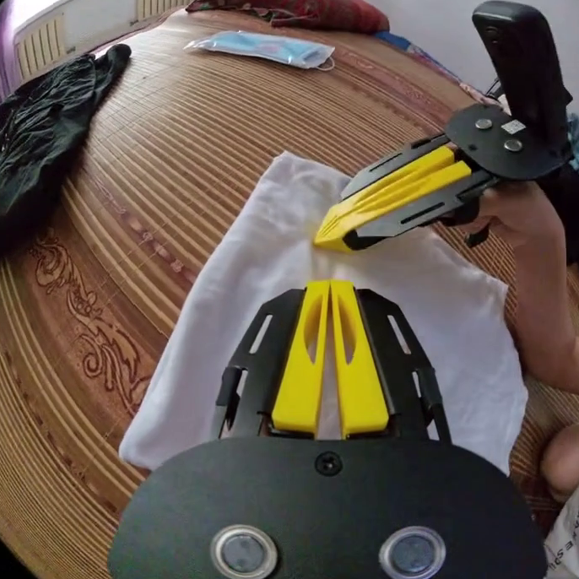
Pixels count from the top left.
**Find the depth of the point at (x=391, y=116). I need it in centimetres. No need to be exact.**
34 centimetres from the camera.

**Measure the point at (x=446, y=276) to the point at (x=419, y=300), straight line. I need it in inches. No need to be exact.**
About 2 inches.

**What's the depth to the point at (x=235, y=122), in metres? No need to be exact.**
Roughly 0.28 metres.

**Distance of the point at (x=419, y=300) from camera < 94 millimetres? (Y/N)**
N.

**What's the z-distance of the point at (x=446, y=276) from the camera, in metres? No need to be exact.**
Roughly 0.21 metres.

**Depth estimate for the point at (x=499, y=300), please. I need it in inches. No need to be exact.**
It's about 8 inches away.

